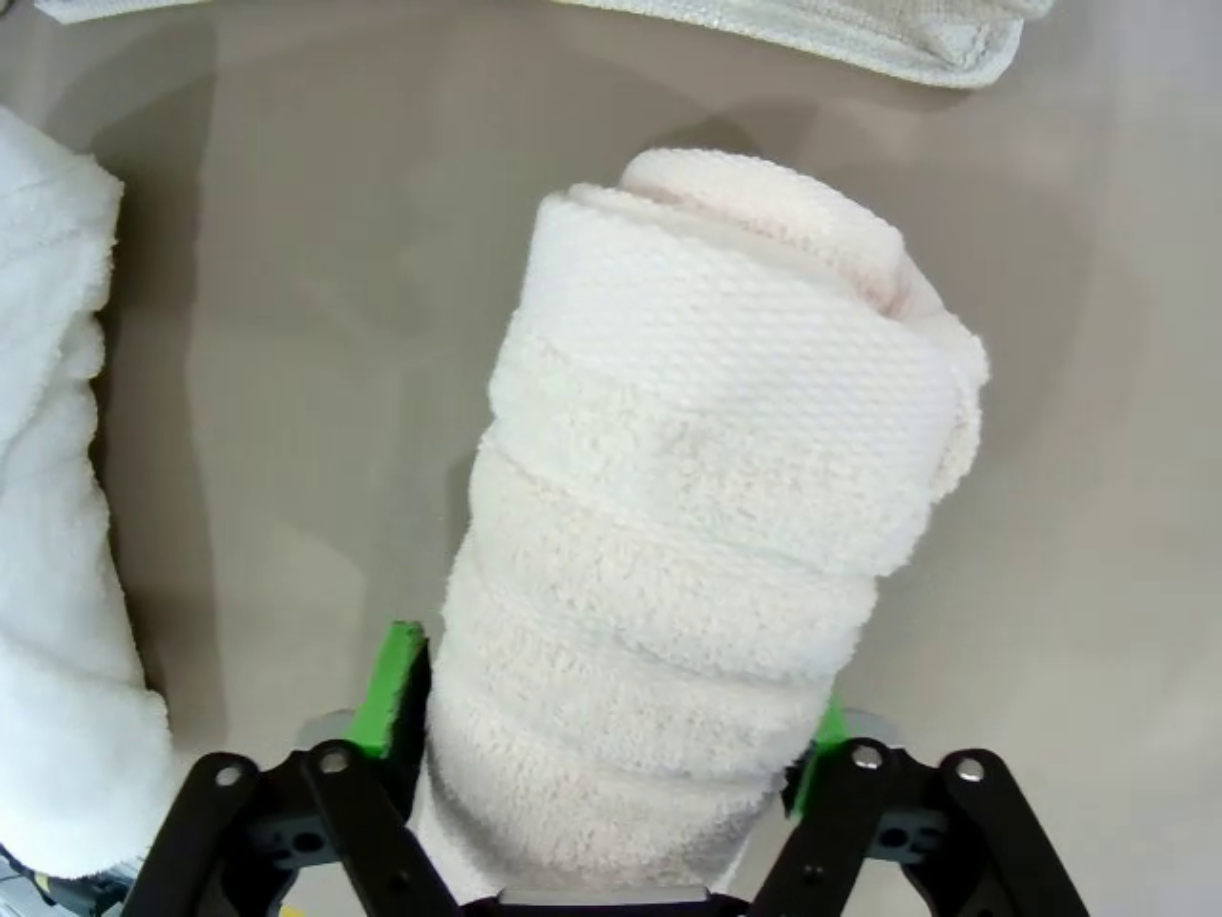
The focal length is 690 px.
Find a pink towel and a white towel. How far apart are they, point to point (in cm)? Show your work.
Pink towel: pixel (709, 516), depth ~ 8.4 cm
White towel: pixel (58, 574), depth ~ 13.2 cm
Difference in the image plane ~ 15.2 cm
Depth difference = 13.2 - 8.4 = 4.8 cm
Distance = sqrt(difference in the image plane**2 + depth difference**2) = sqrt(15.2**2 + 4.8**2) = 15.9 cm
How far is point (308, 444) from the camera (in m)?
0.163
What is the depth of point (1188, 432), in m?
0.138
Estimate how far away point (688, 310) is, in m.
0.079
